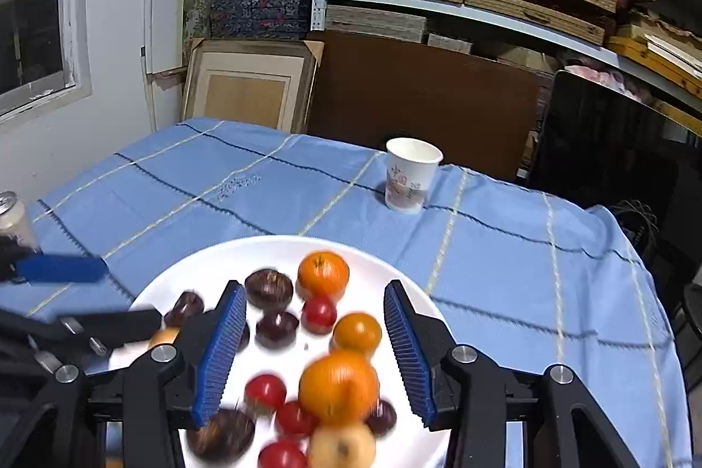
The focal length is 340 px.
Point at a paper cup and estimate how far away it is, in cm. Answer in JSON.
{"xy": [410, 175], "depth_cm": 40.8}
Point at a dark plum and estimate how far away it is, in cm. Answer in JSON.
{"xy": [276, 329], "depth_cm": 25.0}
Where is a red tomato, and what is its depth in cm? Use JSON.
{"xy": [318, 314], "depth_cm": 26.2}
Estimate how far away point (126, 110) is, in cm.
130.7
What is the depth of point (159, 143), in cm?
56.8
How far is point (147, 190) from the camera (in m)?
0.446
